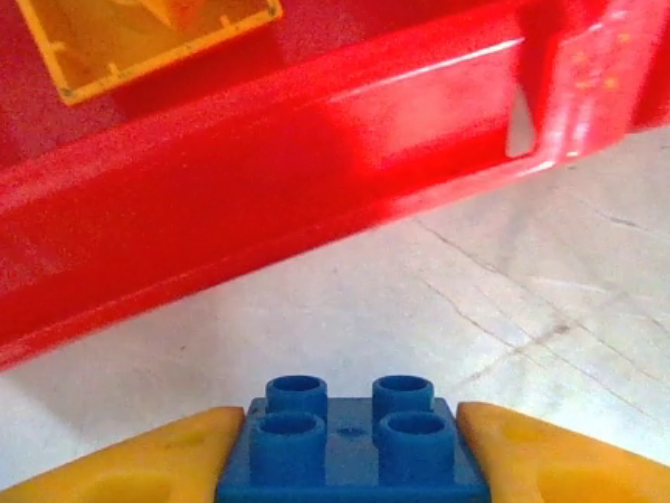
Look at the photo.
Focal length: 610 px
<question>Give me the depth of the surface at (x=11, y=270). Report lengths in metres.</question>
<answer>0.064 m.</answer>
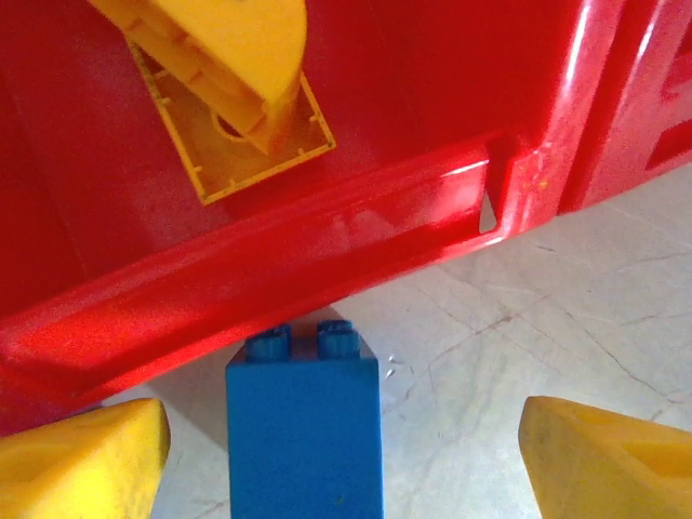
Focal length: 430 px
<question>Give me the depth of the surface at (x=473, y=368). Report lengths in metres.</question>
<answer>0.122 m.</answer>
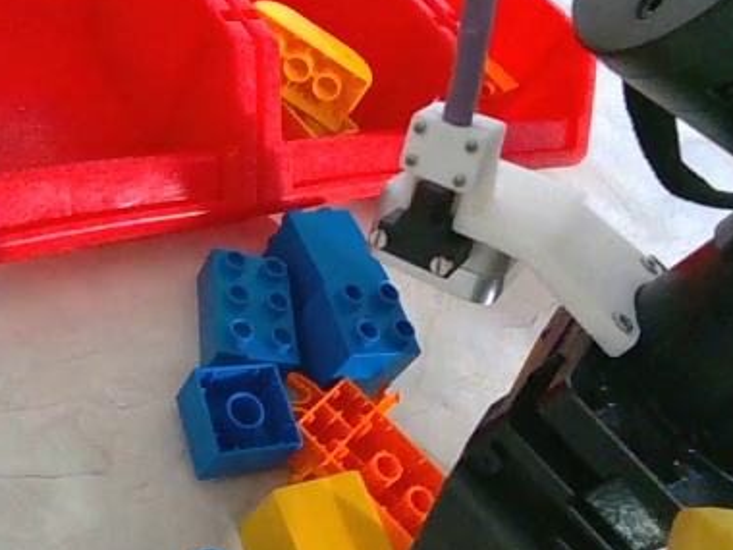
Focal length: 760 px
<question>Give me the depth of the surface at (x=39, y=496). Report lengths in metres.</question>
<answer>0.218 m.</answer>
